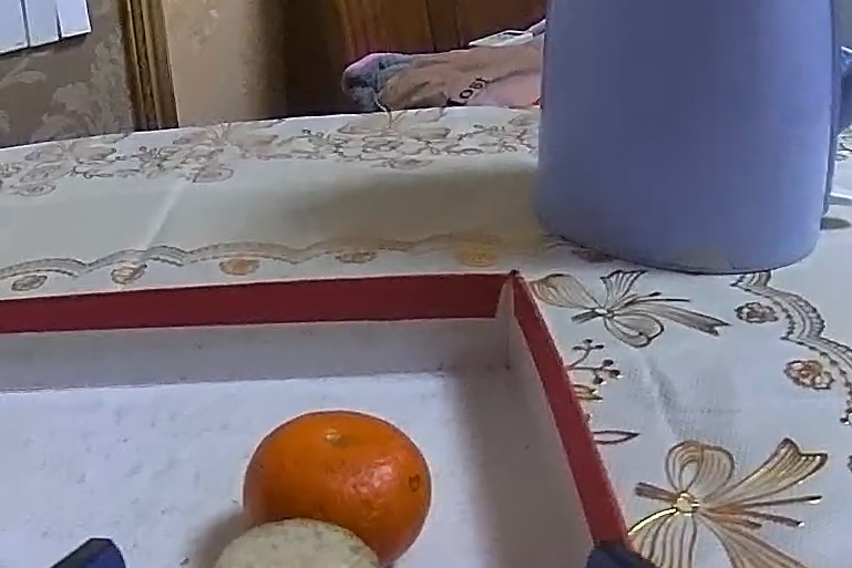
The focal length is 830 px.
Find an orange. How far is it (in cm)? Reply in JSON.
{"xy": [338, 482], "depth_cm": 18.5}
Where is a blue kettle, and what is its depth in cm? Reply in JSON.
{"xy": [696, 14], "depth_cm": 30.7}
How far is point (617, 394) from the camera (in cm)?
26.4
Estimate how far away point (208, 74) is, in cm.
116.1
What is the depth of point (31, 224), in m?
0.45
